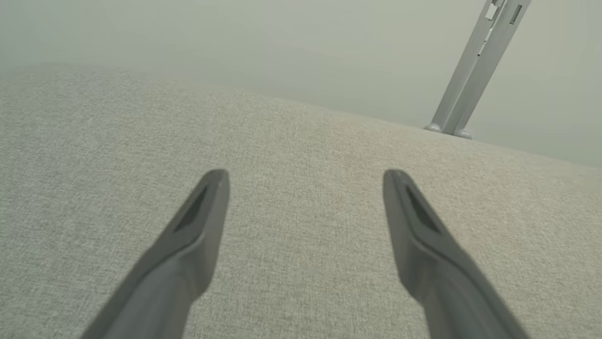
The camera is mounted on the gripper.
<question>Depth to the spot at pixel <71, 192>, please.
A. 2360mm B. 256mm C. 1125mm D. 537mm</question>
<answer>B</answer>
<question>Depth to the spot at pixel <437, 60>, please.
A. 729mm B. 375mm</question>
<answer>A</answer>
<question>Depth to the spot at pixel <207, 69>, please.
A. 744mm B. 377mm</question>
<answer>A</answer>
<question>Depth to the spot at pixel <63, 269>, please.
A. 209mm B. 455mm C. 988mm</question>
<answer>A</answer>
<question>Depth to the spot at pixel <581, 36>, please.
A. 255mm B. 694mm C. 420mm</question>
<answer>B</answer>
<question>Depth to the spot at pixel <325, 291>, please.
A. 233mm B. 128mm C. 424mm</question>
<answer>A</answer>
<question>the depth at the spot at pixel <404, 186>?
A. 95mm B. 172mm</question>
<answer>A</answer>
